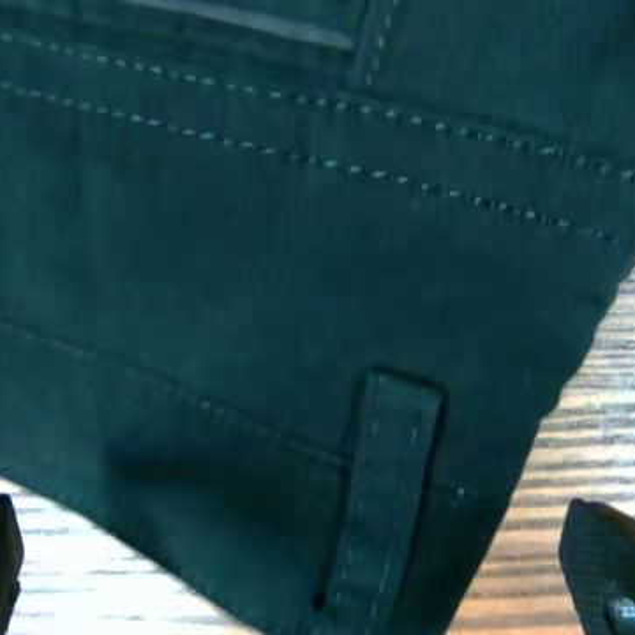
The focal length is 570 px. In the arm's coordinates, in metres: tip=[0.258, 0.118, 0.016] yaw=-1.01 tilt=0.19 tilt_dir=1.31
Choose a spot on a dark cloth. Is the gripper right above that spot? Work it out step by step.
Dark cloth: pixel (193, 261)
Going straight down, the gripper lands at: (318, 450)
Error right in the image ≈ -0.024 m
Error up in the image ≈ 0.040 m
Image right, in the arm's axes = (cos(yaw), sin(yaw)) = (cos(-1.01), sin(-1.01)) = (0.532, -0.847)
Image up, in the arm's axes = (-sin(yaw), cos(yaw)) = (0.847, 0.532)
Move = error right × image right + error up × image up = -0.024 × (0.532, -0.847) + 0.040 × (0.847, 0.532) = (0.021, 0.042) m
New position = tip + move = (0.258, 0.118) + (0.021, 0.042) = (0.279, 0.160) m
Length of the move = √(0.021² + 0.042²) = 0.047 m
Lined up (within 0.02 m)? 0.047 ≥ 0.02, so no
